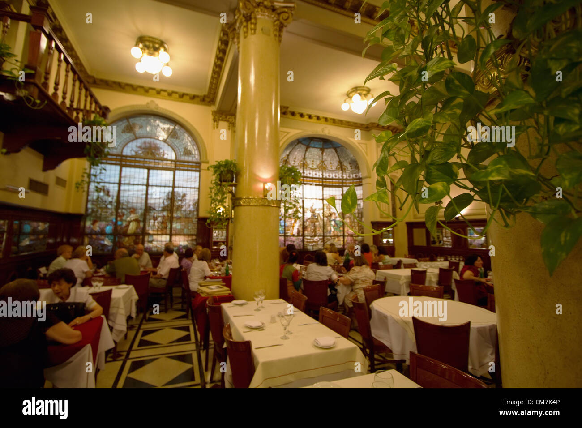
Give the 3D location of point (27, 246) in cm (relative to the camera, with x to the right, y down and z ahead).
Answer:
(-504, 62, 532)

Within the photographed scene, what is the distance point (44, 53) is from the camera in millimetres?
3758

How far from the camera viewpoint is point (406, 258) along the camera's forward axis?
9250mm

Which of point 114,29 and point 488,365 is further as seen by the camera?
point 114,29

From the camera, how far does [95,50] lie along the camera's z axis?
7.27 metres

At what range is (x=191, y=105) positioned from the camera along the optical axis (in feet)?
30.1

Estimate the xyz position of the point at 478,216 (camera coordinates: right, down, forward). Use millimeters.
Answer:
(5431, 84, 8039)

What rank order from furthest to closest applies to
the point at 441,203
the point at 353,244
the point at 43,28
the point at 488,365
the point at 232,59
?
the point at 353,244 > the point at 232,59 > the point at 43,28 > the point at 488,365 > the point at 441,203

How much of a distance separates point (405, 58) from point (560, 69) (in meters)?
0.39

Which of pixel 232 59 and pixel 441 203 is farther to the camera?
pixel 232 59

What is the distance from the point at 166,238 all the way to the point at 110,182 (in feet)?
7.75

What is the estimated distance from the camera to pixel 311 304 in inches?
178

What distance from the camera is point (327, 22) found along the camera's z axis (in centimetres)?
546

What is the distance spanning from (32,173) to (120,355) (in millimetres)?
4125

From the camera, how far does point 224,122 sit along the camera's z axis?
9.16 m

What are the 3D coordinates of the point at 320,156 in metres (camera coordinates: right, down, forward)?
(1.34, -2.65, 12.72)

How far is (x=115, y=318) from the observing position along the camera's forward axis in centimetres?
372

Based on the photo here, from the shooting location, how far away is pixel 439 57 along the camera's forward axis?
548 millimetres

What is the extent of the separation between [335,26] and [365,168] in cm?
616

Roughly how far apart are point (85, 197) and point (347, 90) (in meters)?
8.55

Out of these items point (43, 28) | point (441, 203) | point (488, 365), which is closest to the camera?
point (441, 203)

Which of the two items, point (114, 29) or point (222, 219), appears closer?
point (222, 219)

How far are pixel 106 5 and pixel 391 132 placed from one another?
786cm
